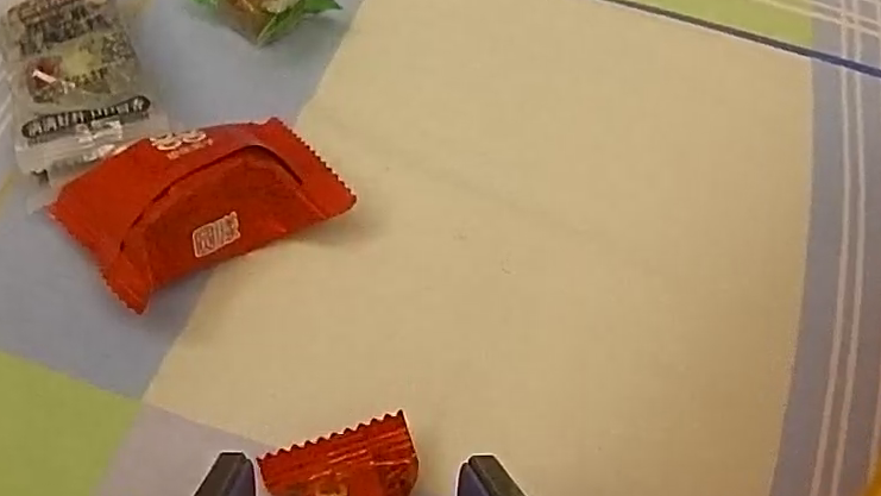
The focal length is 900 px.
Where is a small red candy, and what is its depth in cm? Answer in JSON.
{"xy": [174, 205], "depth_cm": 20.9}
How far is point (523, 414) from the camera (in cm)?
20.2
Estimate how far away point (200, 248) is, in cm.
21.7
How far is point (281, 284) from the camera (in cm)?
22.4
